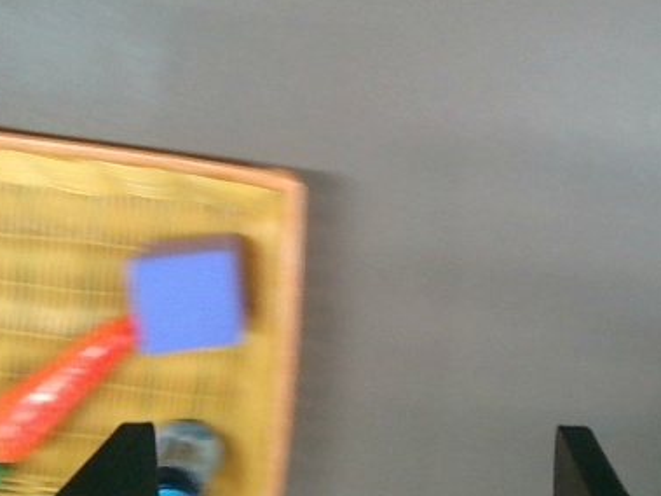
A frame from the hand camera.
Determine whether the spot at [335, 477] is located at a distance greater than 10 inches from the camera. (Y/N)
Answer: Y
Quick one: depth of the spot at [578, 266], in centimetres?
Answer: 50.0 centimetres or so.
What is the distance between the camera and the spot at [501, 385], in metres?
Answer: It's roughly 0.517 metres from the lens.
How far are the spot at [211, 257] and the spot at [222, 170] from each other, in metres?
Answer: It's about 0.054 metres.
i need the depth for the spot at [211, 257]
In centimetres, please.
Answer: I'd estimate 42.3 centimetres.
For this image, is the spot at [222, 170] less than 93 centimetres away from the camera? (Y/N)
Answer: Y
